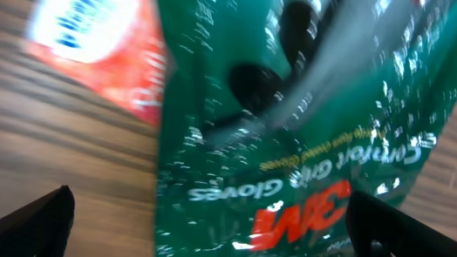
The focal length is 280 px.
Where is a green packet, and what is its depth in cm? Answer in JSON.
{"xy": [326, 34], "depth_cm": 12.0}
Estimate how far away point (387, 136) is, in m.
0.147
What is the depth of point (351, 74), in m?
0.129
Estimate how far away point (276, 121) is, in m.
0.136
